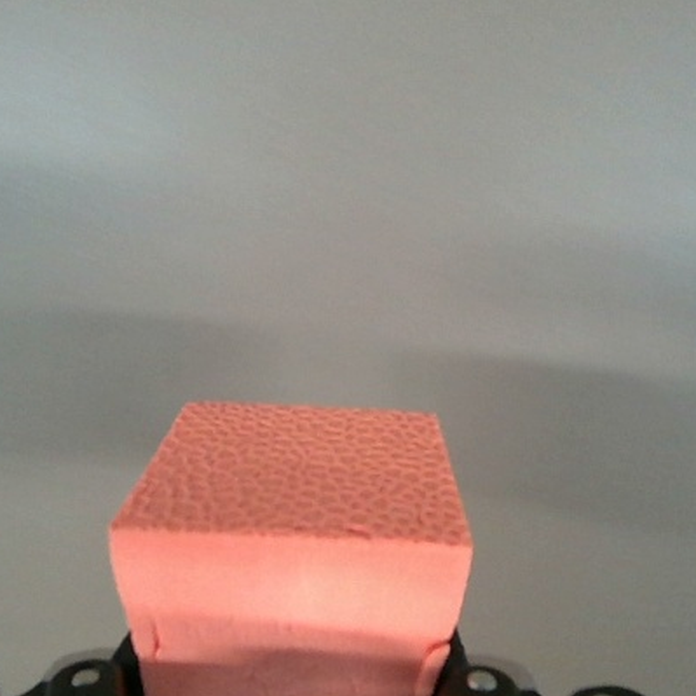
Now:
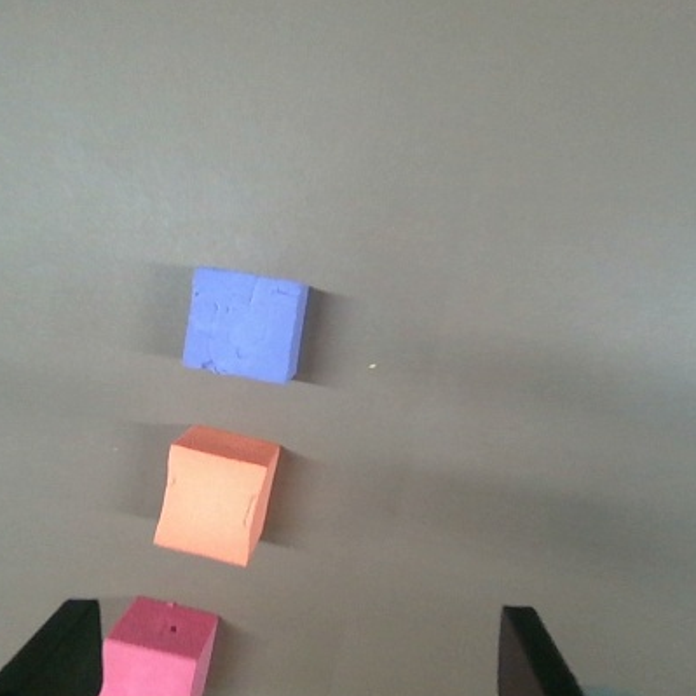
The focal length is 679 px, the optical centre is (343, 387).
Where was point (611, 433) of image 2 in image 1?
[179, 292]
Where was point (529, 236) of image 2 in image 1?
[5, 0]
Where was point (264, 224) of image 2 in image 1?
out of view
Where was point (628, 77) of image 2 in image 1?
out of view
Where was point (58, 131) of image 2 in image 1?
out of view
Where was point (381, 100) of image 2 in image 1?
out of view
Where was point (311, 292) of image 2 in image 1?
out of view
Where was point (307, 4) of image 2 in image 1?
out of view
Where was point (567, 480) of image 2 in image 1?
[133, 363]
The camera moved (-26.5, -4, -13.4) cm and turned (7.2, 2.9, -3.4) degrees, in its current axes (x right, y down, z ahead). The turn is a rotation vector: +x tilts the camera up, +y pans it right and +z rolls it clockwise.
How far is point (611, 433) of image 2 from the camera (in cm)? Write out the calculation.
Match in image 1: (179, 292)
Lens distortion: small
Corrected for the turn = (179, 292) rotated by (-7.2, -2.9, 3.4) degrees = (148, 367)
Disparity in x = 148 - 611 = -463 px
Pixels from centre = 148 - 343 = -195 px
Depth = (focal length · move right - pixels from centre · move ahead) / disparity = (679 · (-26.5) - (-195) · (-13.4)) / (-463) = (-17993.5 - 2613) / (-463) = -20606.5 / (-463) = 44.5 cm
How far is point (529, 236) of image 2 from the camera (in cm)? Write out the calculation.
Match in image 1: (5, 0)
Lens distortion: small
Corrected for the turn = (5, 0) rotated by (-7.2, -2.9, 3.4) degrees = (4, 79)
Disparity in x = 4 - 529 = -525 px
Pixels from centre = 4 - 343 = -339 px
Depth = (focal length · move right - pixels from centre · move ahead) / disparity = (679 · (-26.5) - (-339) · (-13.4)) / (-525) = (-17993.5 - 4542.6) / (-525) = -22536.1 / (-525) = 42.9 cm
